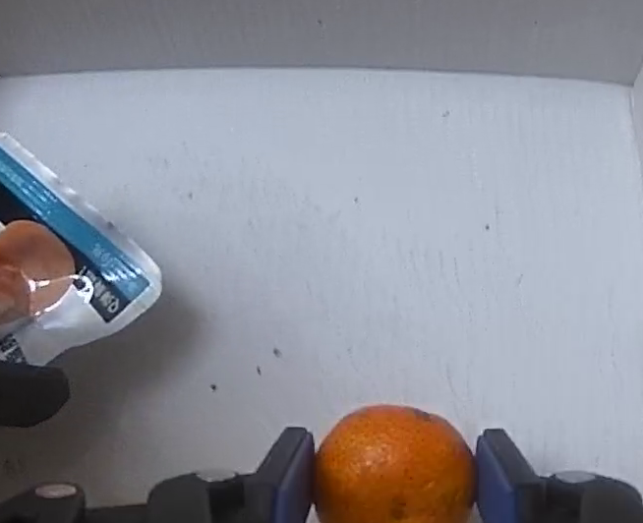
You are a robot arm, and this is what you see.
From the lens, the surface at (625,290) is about 0.206 meters away.
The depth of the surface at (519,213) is 0.221 meters.
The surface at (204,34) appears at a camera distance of 0.241 meters.
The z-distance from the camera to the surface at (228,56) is 0.250 meters.
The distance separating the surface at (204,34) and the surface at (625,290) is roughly 0.161 meters.
